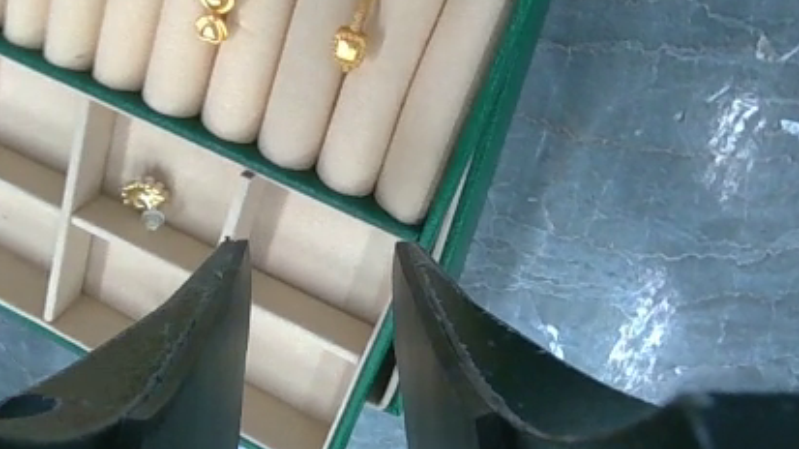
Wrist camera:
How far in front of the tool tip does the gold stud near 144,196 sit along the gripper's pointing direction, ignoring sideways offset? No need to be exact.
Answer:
~0.05 meters
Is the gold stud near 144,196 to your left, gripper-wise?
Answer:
yes
